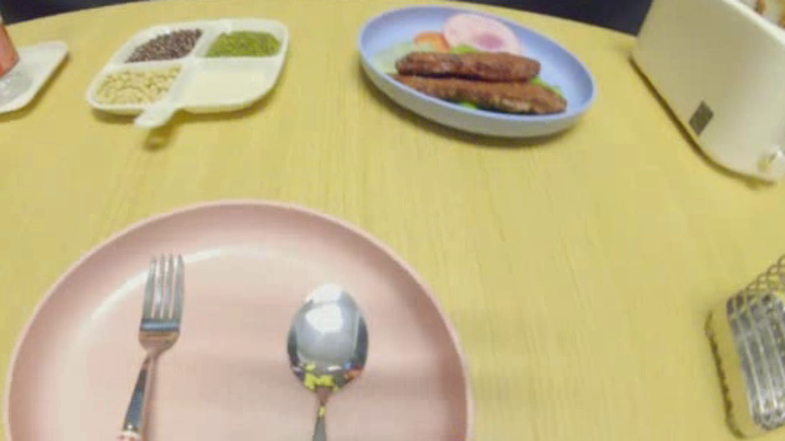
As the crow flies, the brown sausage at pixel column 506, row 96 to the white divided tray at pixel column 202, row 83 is 22.9 centimetres.
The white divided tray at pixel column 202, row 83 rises 2.0 centimetres from the tabletop.
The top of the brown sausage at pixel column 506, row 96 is 4.2 centimetres above the tabletop.
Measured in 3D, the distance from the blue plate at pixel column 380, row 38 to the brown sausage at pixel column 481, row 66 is 11.4 centimetres.
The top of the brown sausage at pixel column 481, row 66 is 4.7 centimetres above the tabletop.
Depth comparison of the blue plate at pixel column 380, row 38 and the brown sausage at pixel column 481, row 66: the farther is the blue plate.
